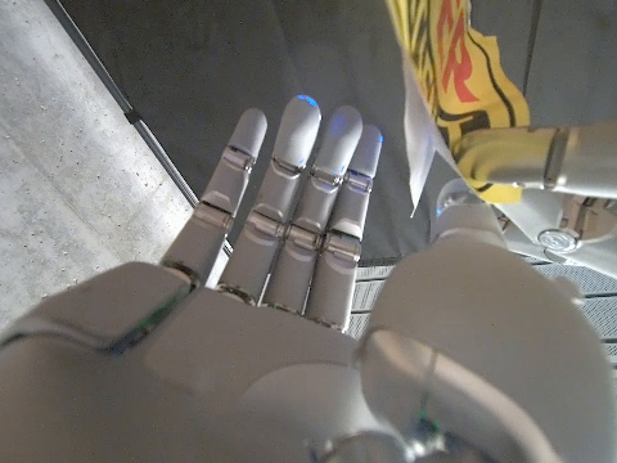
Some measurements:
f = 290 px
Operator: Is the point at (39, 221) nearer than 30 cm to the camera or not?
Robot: No.
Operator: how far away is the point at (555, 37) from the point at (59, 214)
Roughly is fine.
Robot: approx 89 cm
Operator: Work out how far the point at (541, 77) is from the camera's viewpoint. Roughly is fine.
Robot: I'd say 50 cm.
